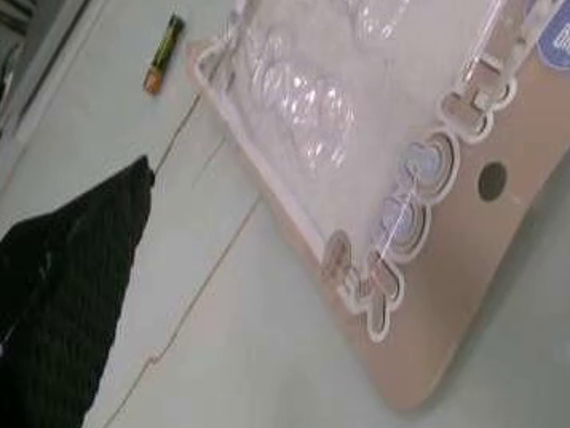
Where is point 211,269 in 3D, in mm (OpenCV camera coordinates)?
(-33, 19, 239)

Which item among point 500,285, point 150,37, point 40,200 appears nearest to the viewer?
point 500,285

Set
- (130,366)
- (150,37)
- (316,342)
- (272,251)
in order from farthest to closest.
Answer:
1. (150,37)
2. (130,366)
3. (272,251)
4. (316,342)

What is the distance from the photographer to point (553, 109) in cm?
12.9

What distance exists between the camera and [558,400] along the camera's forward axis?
115 mm

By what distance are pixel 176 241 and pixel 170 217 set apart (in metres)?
0.02

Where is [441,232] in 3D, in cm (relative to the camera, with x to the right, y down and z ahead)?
(4.5, 0.4, 14.5)

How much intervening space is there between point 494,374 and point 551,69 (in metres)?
0.06

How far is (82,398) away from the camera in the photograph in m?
0.09

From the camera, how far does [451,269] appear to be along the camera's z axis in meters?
0.14

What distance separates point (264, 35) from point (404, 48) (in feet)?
0.31

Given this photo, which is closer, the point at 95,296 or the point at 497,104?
the point at 95,296

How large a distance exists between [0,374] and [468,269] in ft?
0.35

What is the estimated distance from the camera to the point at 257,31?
10.22 inches

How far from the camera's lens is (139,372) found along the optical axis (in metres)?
0.26

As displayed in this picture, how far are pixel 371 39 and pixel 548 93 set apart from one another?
0.08 metres

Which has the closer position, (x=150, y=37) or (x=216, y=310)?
(x=216, y=310)

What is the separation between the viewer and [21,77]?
25.96 inches

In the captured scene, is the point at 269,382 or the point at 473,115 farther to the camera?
the point at 269,382

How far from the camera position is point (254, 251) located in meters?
0.22

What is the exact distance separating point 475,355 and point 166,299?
169 millimetres

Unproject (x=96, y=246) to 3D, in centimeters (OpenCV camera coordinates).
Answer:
(-3.5, 0.4, 9.9)

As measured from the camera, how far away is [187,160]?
288 millimetres
